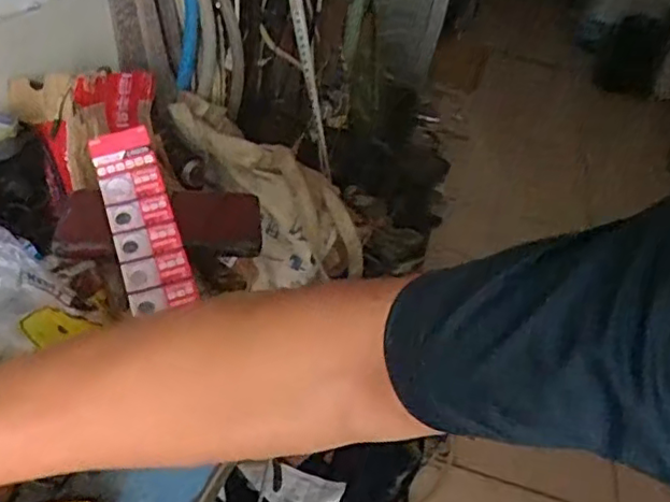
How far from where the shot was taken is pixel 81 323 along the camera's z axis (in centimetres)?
43.1

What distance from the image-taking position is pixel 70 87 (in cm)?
63.8

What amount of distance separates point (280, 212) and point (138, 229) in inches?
10.73

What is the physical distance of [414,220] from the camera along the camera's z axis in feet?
5.444

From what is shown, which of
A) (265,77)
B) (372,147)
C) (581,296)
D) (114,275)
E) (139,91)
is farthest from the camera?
(372,147)

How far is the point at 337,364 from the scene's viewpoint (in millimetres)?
319

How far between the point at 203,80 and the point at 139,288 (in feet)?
1.771

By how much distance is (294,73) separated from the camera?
110.2cm

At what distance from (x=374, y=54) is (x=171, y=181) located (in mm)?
905

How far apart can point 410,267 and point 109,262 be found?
0.819 m

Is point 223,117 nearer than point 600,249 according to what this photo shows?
No

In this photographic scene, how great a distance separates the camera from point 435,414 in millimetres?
298

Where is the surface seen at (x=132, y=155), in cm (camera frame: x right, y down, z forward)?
(-17.2, -8.1, 54.7)

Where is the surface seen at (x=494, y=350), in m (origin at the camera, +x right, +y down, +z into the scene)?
(0.063, 0.040, 0.274)

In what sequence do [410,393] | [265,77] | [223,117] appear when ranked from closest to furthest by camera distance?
[410,393], [223,117], [265,77]

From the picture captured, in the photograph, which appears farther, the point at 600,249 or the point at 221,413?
the point at 221,413

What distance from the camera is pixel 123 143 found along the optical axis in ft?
1.794

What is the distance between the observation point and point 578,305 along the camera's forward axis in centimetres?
26.1

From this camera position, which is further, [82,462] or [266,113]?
[266,113]

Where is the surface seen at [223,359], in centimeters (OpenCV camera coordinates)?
(-5.3, 5.2, 31.0)

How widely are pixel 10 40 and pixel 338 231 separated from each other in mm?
464

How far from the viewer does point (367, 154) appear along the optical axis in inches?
54.71

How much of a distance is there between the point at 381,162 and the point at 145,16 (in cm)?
69.8
